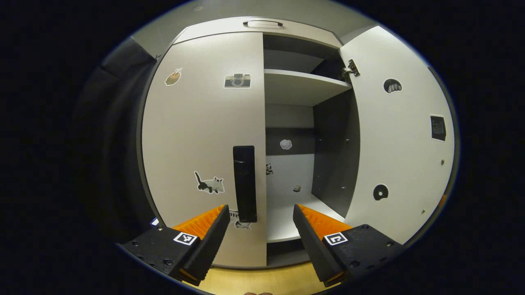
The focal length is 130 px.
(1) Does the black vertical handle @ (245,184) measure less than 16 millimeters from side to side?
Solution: nope
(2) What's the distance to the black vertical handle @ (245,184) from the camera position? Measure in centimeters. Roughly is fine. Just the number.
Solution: 18
